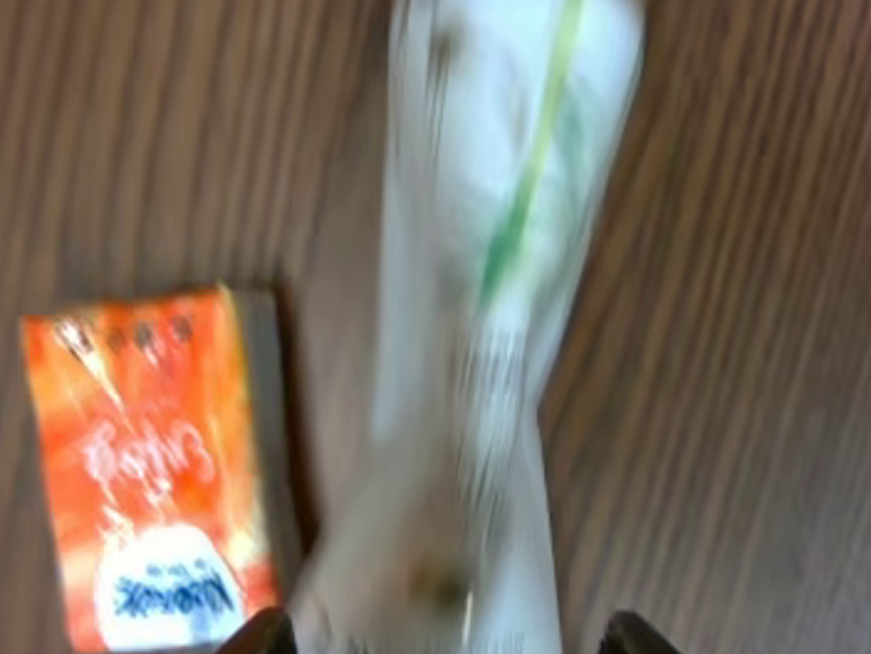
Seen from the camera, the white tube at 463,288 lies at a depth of 15 cm.
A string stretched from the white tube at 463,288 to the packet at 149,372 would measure 7 cm.
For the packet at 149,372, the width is 5 cm.
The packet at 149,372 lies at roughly 16 cm from the camera.
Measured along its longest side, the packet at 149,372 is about 7 cm.
